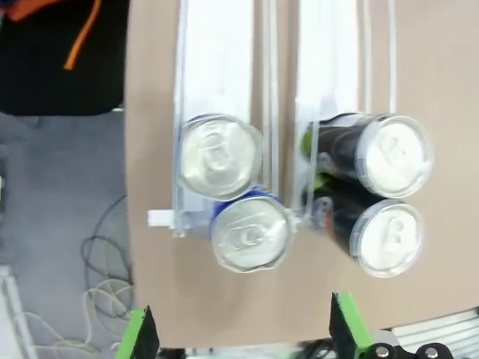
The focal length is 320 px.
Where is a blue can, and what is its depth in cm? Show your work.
Position in the image: (251, 226)
Edges: (211, 241), (290, 221)
Size in pixels = sqrt((290 - 211)^2 + (241 - 221)^2) = 81 px
Physical size ≈ 5.1 cm
Depth = focal length * physical size / size in pixels = 320 * 5.1 / 81 = 20.1 cm
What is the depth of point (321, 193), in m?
0.284
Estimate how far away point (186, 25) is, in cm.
28.4
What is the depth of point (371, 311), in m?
0.400
